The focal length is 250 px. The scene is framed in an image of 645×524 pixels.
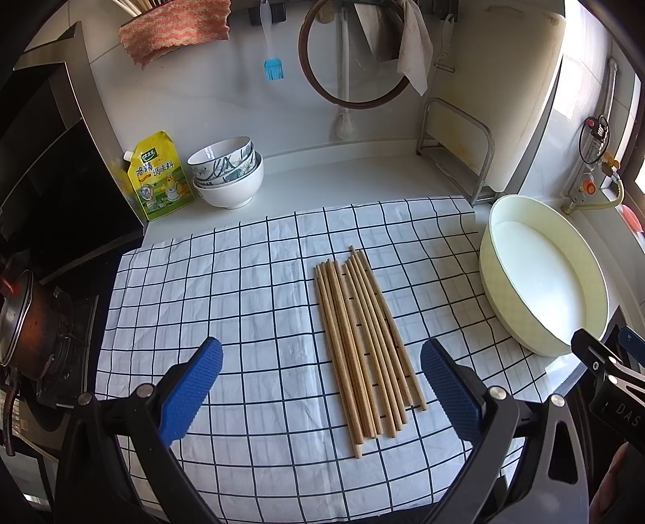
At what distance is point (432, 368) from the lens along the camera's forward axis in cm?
9.5

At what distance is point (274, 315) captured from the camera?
309 millimetres

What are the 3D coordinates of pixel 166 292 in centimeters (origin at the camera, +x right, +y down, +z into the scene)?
(-24.5, 3.5, 33.6)

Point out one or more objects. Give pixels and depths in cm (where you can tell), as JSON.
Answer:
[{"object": "pot", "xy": [24, 323]}, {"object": "basin", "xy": [500, 290], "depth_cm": 25.2}, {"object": "metal rack", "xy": [456, 153], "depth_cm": 40.9}, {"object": "yellow pouch", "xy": [159, 177], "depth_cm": 40.6}, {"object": "dark grid", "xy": [242, 290], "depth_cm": 33.3}]

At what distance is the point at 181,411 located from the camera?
67mm

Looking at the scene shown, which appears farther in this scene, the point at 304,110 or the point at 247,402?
the point at 304,110

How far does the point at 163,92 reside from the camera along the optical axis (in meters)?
0.293

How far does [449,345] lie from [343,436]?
167 mm

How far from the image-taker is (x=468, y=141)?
0.361 meters

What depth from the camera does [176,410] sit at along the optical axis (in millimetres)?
64

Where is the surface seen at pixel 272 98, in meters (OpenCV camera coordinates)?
(-0.093, -0.324, 0.378)

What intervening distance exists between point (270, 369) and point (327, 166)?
42.5cm

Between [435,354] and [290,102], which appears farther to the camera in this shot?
[290,102]

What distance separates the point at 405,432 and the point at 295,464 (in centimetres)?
12.3

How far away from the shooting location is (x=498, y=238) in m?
0.335

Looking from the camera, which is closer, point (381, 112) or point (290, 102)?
point (290, 102)

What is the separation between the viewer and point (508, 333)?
265mm

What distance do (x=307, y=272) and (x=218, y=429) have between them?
0.782 ft
